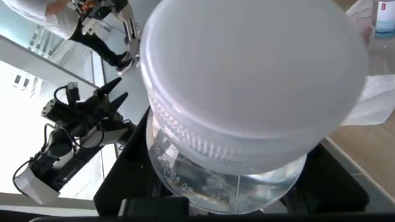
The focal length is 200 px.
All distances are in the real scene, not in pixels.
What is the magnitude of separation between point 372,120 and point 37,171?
0.835m

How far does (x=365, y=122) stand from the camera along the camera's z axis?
1.333 feet

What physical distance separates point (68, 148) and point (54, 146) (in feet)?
0.115

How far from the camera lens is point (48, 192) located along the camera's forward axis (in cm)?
56.7

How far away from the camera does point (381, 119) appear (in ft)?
1.330

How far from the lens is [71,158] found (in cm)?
57.0

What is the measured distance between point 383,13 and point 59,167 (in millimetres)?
857

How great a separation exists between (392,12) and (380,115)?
19.6 cm

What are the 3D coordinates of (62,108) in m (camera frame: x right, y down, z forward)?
(-0.348, -0.006, 0.515)

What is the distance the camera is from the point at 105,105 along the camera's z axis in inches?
22.73

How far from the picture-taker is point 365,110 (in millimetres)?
380

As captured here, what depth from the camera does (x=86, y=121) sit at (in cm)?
54.8

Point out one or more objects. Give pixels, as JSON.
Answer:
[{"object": "white cap", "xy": [253, 80]}]

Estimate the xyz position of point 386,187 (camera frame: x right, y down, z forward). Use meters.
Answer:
(0.361, 0.148, 0.377)

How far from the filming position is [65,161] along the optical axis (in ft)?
1.871
